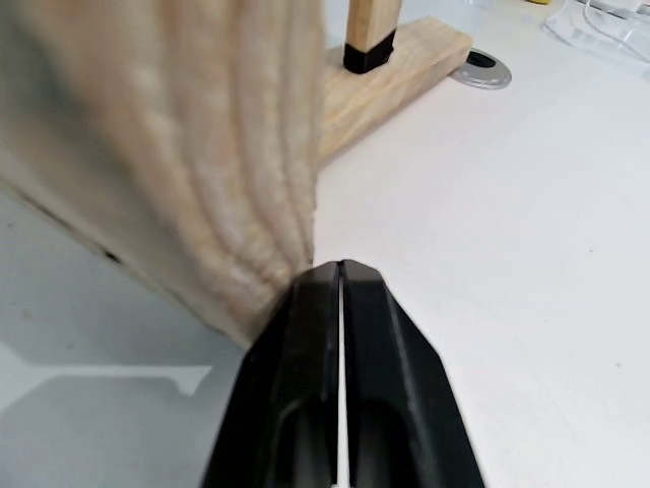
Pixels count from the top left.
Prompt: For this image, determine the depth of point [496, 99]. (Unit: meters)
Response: 0.21 m

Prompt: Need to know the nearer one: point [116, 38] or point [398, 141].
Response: point [116, 38]

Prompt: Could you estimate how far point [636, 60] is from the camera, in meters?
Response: 0.32 m

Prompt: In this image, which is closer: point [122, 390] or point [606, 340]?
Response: point [122, 390]

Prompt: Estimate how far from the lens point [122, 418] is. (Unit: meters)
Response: 0.09 m

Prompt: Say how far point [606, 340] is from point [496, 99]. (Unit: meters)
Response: 0.17 m

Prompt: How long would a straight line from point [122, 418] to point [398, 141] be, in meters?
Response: 0.17 m

